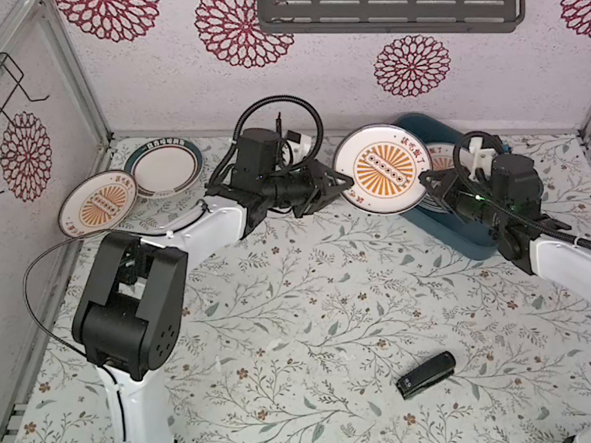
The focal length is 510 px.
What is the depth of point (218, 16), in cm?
104.9
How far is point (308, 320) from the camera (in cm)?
93.9
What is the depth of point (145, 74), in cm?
115.0
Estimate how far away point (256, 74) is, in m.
1.166
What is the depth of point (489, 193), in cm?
76.1
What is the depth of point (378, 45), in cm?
112.0
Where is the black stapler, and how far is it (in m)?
(442, 366), 0.848 m
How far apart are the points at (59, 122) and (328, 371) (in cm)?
75.0
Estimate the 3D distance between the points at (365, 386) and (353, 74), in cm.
66.5
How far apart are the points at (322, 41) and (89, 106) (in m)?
0.563
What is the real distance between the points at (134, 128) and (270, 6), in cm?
49.4
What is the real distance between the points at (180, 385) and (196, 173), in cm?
46.1
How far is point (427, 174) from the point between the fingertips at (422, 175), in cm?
1.6
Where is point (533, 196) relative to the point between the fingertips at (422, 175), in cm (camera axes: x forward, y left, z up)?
-19.4, -11.9, -3.2
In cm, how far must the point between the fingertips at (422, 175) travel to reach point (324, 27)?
32.6
